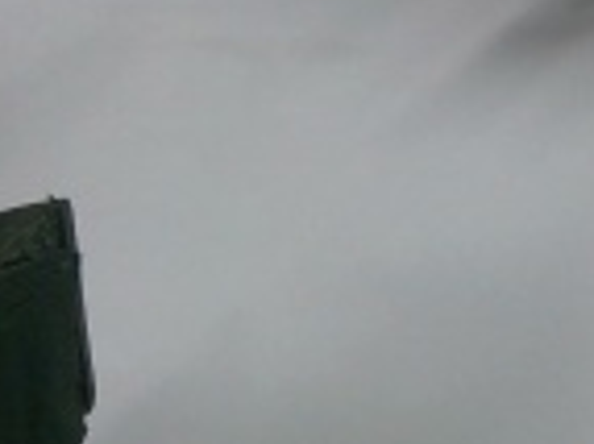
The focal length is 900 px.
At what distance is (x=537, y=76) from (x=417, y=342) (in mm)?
107

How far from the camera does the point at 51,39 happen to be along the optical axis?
27.5 centimetres

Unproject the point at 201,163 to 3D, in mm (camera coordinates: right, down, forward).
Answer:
(-23, -15, 235)

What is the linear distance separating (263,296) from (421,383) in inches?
1.62

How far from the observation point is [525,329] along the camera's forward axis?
19.5 cm

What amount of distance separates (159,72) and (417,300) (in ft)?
0.354

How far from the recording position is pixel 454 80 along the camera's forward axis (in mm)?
260

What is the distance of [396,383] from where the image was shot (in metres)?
0.186

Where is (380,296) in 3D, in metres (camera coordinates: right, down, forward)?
(0.019, 0.017, 0.203)

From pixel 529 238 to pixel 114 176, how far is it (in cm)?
10.3

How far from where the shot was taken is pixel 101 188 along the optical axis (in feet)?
0.753

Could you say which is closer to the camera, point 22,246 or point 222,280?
point 22,246

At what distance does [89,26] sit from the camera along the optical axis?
0.918ft

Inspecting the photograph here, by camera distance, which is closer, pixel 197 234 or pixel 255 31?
pixel 197 234

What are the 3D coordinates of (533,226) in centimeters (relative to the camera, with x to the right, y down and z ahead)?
(5.9, 0.1, 21.8)

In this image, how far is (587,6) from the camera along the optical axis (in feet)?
0.951

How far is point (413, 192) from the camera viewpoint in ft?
0.745

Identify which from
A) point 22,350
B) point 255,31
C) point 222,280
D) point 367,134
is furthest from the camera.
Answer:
point 255,31

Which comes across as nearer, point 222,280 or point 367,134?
point 222,280

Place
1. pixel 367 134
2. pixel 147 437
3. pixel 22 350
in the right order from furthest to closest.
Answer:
pixel 367 134, pixel 147 437, pixel 22 350

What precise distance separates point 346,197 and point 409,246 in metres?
0.022

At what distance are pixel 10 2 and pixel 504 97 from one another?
0.153m

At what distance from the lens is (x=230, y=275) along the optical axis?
0.683ft
